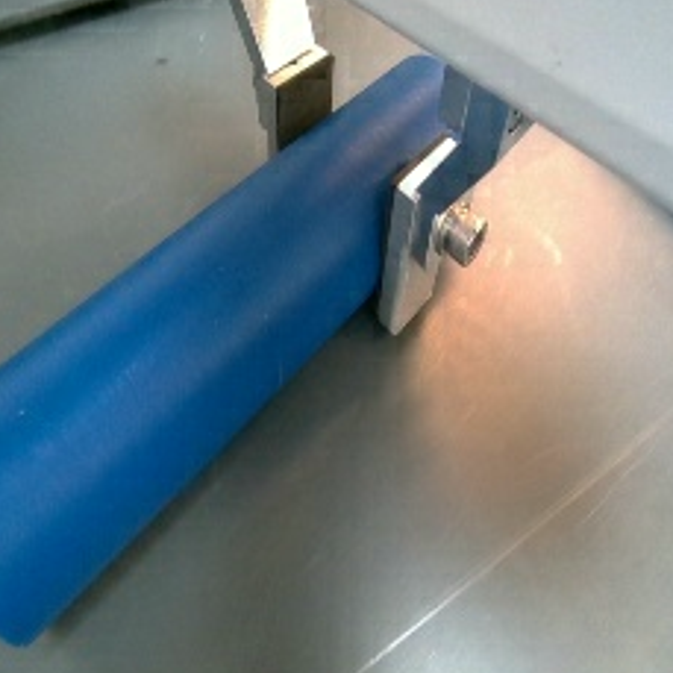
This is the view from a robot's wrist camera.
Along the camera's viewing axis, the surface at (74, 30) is 22.1 centimeters out.
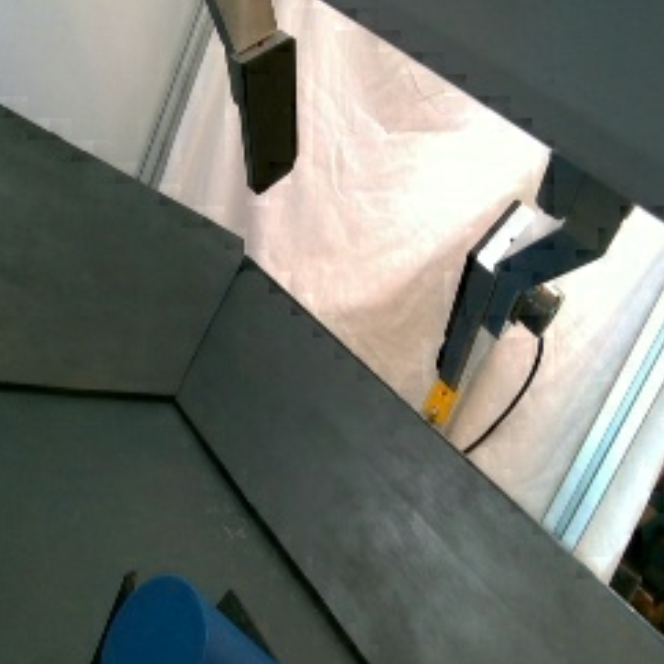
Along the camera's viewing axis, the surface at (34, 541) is 29.1 centimeters out.
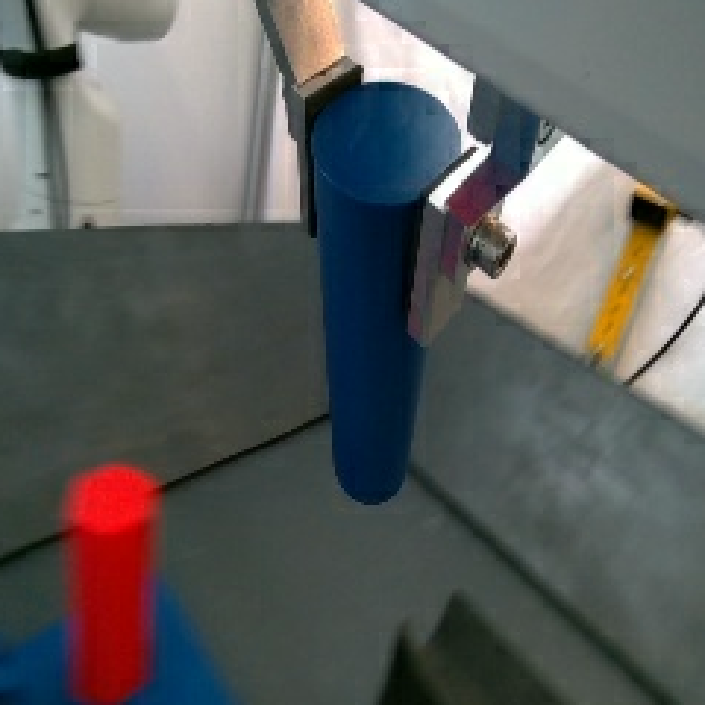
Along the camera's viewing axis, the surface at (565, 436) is 53.5 centimeters out.
